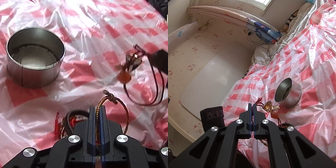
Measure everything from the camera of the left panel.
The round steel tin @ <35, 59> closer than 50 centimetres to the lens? yes
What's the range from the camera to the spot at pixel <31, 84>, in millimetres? ~214 millimetres
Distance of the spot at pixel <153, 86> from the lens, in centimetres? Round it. ~32 centimetres
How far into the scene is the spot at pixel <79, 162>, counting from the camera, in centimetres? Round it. ~7 centimetres
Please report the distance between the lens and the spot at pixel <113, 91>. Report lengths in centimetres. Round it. ~28 centimetres
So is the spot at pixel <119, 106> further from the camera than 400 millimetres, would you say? no
